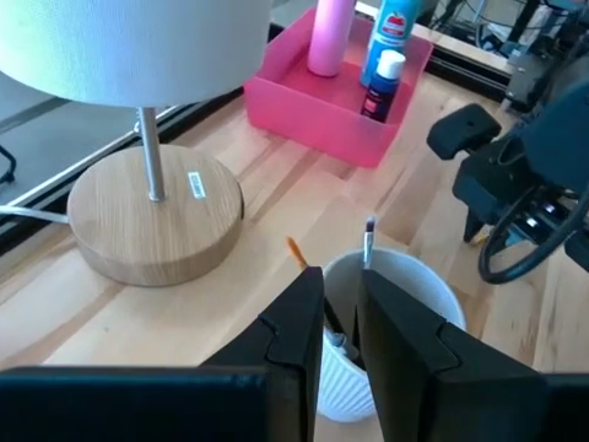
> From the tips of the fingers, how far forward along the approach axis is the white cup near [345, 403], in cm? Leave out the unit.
8.5
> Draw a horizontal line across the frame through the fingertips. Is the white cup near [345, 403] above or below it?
Below
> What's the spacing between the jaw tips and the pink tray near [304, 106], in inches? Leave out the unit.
13.9
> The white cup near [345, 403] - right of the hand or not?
Yes
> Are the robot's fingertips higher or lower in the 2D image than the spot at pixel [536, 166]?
Lower
